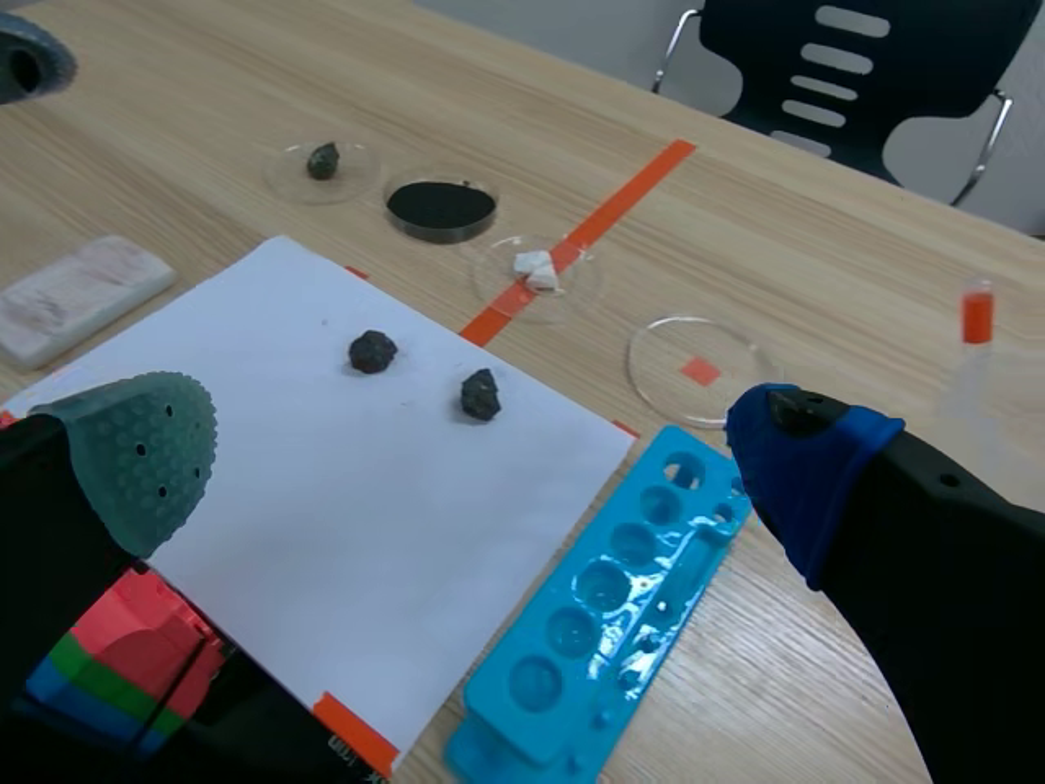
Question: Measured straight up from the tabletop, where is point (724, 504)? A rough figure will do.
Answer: 7cm.

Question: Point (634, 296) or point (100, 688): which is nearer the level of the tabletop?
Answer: Point (634, 296).

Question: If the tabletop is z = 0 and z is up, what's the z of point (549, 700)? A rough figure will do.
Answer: 7cm.

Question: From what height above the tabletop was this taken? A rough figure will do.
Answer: 31cm.

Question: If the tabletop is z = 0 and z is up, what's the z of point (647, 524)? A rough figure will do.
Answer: 7cm.

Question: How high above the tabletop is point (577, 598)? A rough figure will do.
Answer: 7cm.

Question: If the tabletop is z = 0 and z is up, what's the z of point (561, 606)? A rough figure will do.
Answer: 7cm.

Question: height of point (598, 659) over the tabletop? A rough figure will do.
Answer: 7cm.

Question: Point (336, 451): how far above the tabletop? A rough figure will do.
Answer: 0cm.

